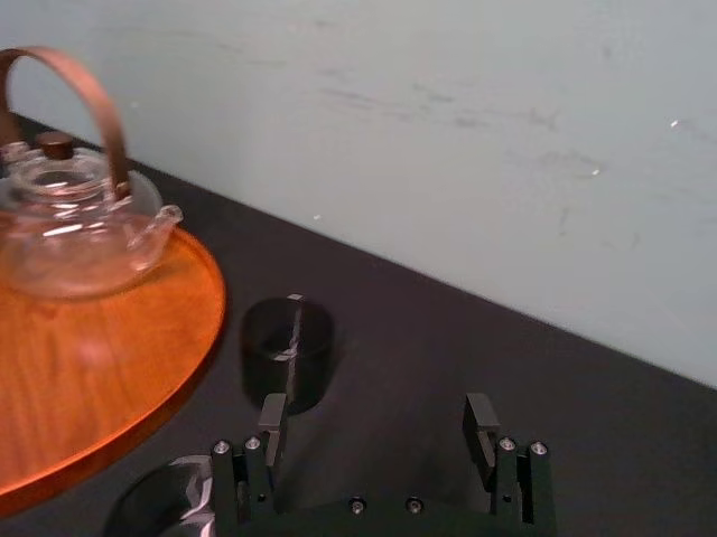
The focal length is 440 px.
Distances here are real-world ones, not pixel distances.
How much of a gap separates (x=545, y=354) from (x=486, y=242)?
0.122m

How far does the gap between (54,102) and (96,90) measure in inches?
18.03

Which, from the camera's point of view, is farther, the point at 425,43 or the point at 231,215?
the point at 231,215

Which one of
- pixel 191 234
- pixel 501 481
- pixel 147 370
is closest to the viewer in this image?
pixel 501 481

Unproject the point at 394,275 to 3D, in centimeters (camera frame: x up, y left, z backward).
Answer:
(0.0, -3.6, -47.4)

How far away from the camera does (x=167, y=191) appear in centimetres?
56.2

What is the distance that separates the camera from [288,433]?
0.299 meters

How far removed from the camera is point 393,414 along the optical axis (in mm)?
325

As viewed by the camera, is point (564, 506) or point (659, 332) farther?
point (659, 332)

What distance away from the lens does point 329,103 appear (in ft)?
1.486

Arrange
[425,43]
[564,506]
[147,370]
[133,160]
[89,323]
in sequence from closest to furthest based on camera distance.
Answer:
[564,506] < [147,370] < [89,323] < [425,43] < [133,160]

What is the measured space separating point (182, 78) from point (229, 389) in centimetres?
39.9

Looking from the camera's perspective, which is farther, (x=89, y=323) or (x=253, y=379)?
(x=89, y=323)

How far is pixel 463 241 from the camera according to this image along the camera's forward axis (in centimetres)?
45.7

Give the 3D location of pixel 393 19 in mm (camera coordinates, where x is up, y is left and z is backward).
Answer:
(228, -29, -389)

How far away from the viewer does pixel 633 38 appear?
1.057 feet

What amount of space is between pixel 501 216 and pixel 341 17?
241 millimetres

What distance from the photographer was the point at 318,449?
11.53 inches

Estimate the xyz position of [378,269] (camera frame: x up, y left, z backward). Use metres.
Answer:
(0.007, -0.018, -0.480)

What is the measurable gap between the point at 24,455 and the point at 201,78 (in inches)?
16.70

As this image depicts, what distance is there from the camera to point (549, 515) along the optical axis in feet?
0.455

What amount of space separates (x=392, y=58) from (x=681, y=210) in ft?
0.920

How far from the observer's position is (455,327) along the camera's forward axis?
1.372ft
